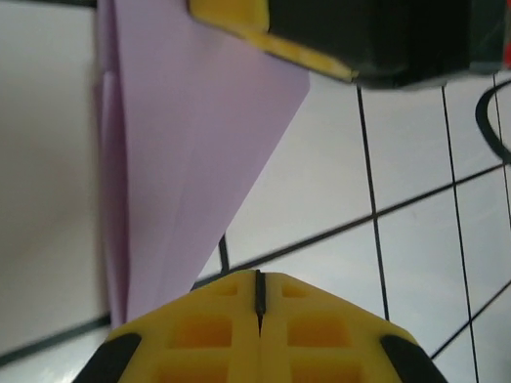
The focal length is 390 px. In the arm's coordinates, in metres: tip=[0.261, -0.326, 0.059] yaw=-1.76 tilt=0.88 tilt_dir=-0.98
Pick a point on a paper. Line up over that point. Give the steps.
Paper: at (199, 106)
Spot straight below the gripper: (162, 262)
Offset right in the image ~ 0.014 m
Offset up in the image ~ 0.057 m
Image right, in the arm's axes = (cos(yaw), sin(yaw)) = (cos(-1.76), sin(-1.76)) = (-0.188, -0.982)
Image up, in the arm's axes = (-sin(yaw), cos(yaw)) = (0.982, -0.188)
Move = offset right * image right + offset up * image up = 0.014 * (-0.188, -0.982) + 0.057 * (0.982, -0.188) = (0.053, -0.024) m
Target = tip + move = (0.261, -0.326) + (0.053, -0.024) = (0.314, -0.350) m
Length of the move = sqrt(0.053**2 + (-0.024)**2) = 0.058 m
Lined up already (within 0.02 m)? 0.058 >= 0.02, so no
